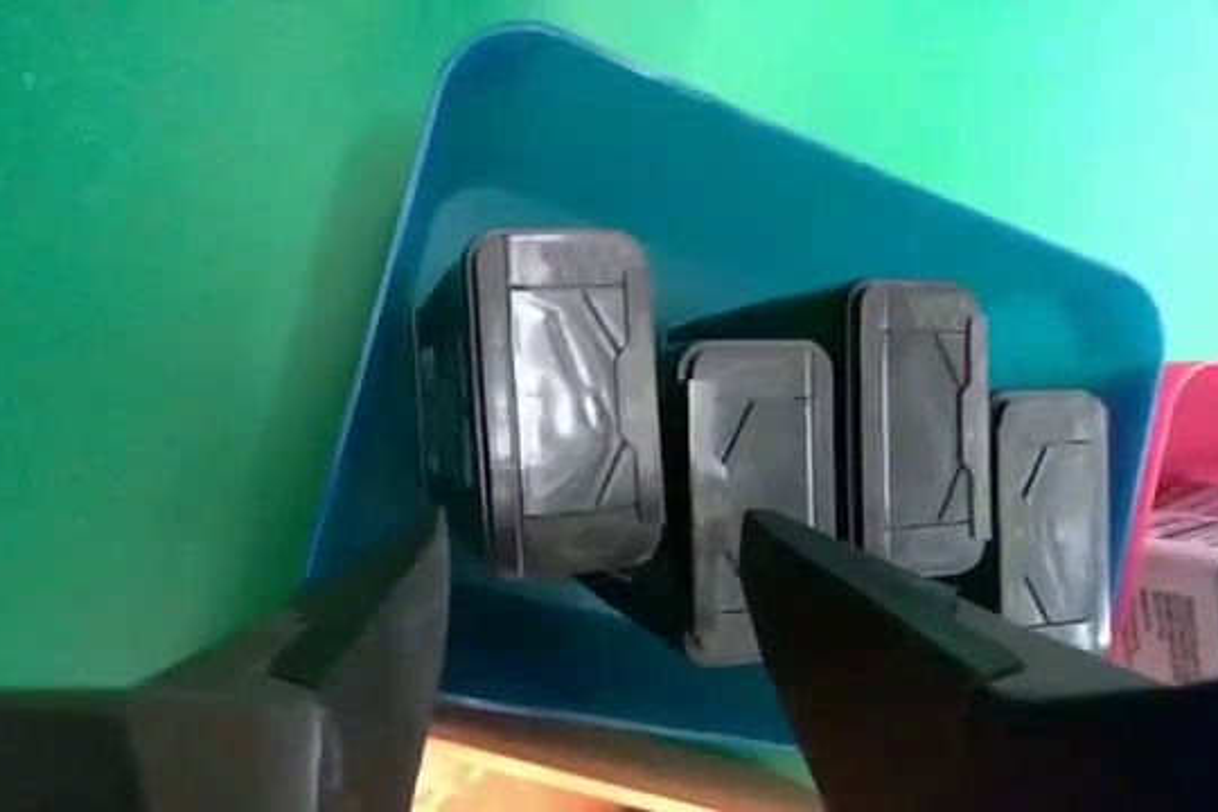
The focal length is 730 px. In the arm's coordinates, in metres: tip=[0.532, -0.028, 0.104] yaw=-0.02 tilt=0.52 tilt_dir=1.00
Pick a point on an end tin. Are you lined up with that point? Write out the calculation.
End tin: pixel (546, 395)
Spot straight below the gripper: (571, 527)
Error right in the picture ~ -0.004 m
Error up in the picture ~ 0.022 m
Picture right, in the arm's axes = (cos(yaw), sin(yaw)) = (cos(-0.02), sin(-0.02)) = (1.000, -0.020)
Picture up, in the arm's axes = (-sin(yaw), cos(yaw)) = (0.020, 1.000)
Move = error right * picture right + error up * picture up = -0.004 * (1.000, -0.020) + 0.022 * (0.020, 1.000) = (-0.004, 0.022) m
Goal = tip + move = (0.532, -0.028) + (-0.004, 0.022) = (0.528, -0.006) m
Length of the move = sqrt((-0.004)**2 + 0.022**2) = 0.022 m
Lined up (within 0.02 m)? 0.022 >= 0.02, so no
